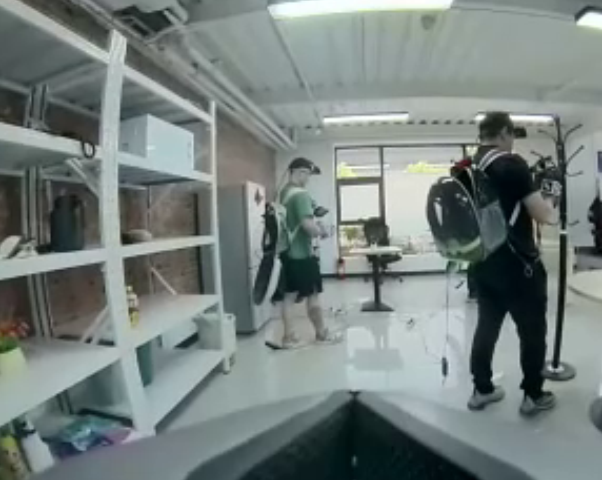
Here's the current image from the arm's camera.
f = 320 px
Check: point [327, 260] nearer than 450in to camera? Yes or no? yes
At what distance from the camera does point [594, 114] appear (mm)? 3649
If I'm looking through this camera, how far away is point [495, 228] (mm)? 1133
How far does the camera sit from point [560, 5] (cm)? 160.6
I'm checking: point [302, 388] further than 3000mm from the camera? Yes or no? no
